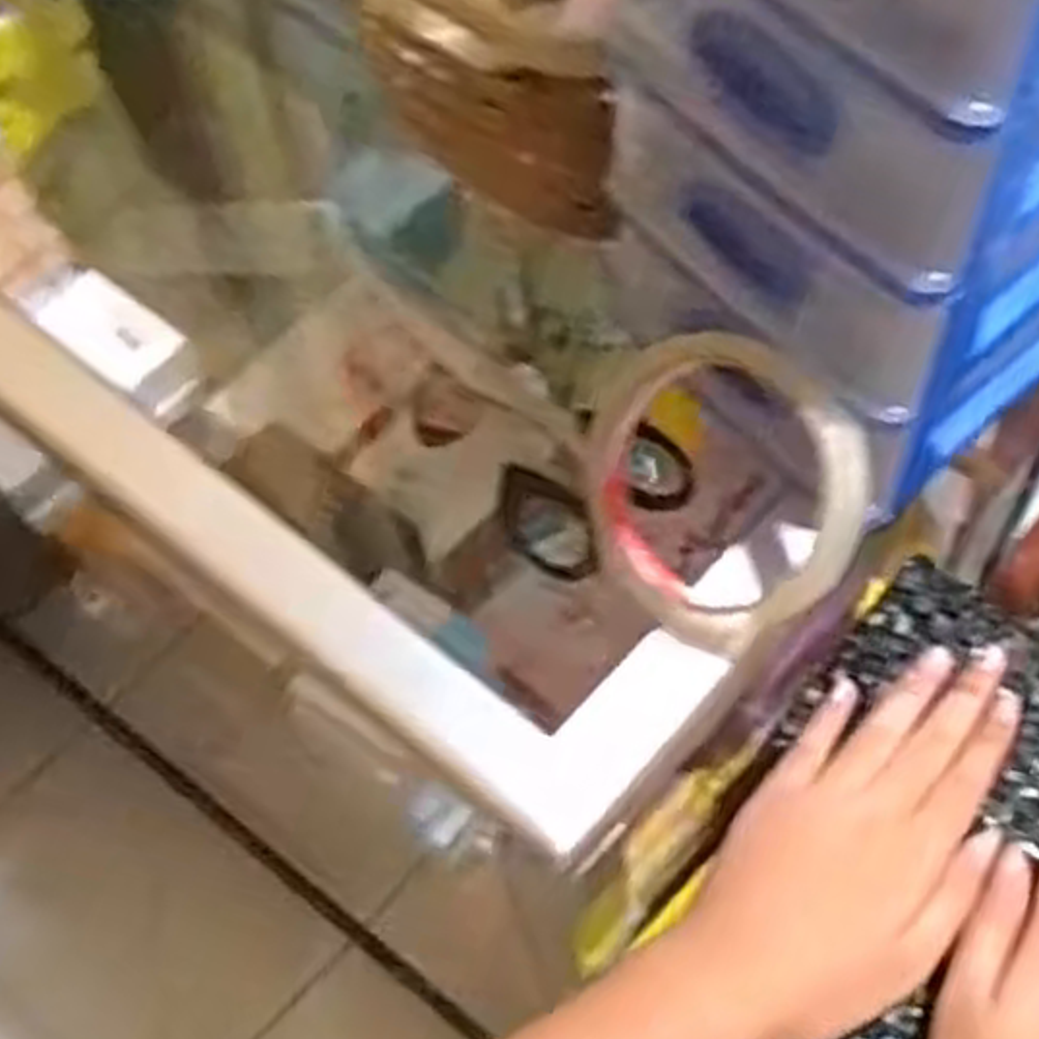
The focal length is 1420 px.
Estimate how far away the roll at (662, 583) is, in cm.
45.1
